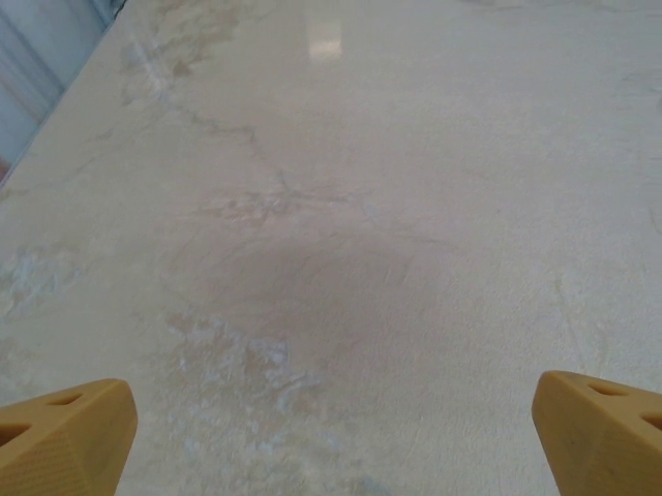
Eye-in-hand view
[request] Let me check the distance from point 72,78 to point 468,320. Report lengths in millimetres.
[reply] ~366 mm
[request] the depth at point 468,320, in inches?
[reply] ~8.4 in
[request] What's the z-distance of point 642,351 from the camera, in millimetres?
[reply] ~198 mm
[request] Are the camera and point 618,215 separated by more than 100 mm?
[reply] yes
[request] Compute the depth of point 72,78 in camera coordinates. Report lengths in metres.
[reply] ~0.340 m
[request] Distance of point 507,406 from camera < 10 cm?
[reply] no
